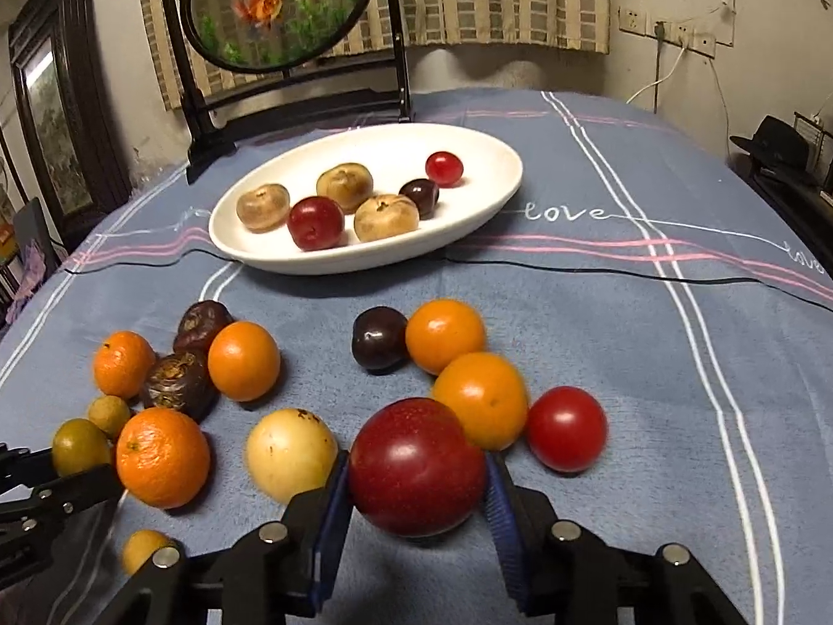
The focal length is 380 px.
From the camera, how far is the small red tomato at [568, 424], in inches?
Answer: 5.0
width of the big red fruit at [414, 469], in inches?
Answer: 1.5
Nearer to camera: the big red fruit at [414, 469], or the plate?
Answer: big red fruit
